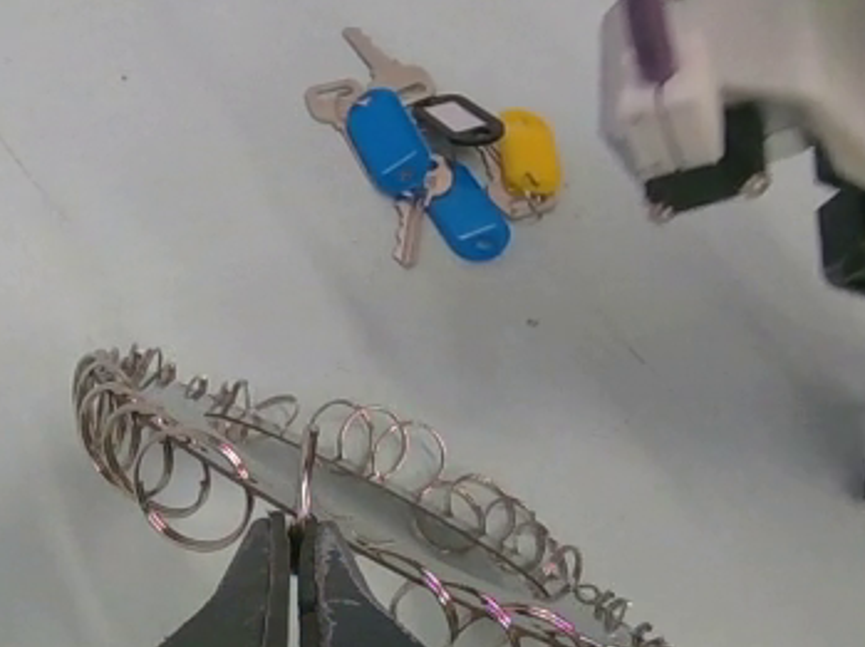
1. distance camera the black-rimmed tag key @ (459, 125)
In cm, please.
I'd say 36.3 cm.
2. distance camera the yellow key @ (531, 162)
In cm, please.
I'd say 36.1 cm.
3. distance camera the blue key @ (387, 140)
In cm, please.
I'd say 35.4 cm.
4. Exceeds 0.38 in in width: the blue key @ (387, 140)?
Yep
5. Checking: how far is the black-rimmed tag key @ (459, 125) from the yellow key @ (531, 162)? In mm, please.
~30 mm
